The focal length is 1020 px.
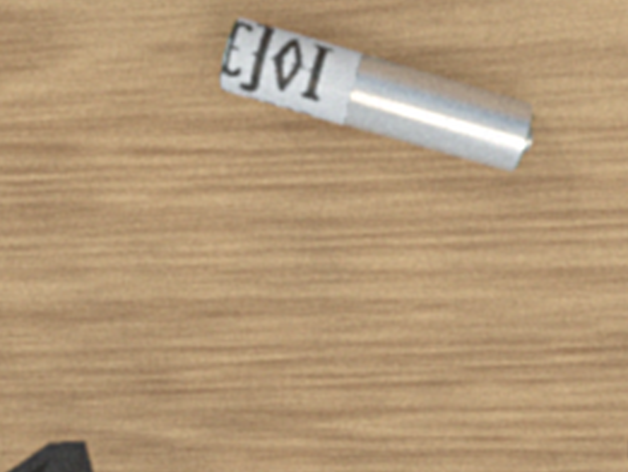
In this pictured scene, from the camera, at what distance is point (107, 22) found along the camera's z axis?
156 millimetres

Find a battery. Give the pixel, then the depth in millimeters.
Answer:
[376,95], 143 millimeters

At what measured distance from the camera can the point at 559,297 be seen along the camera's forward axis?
17.2 centimetres

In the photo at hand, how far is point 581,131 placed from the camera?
151 millimetres

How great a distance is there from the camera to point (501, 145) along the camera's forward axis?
0.143 meters

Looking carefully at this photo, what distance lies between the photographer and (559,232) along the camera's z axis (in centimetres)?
16.4
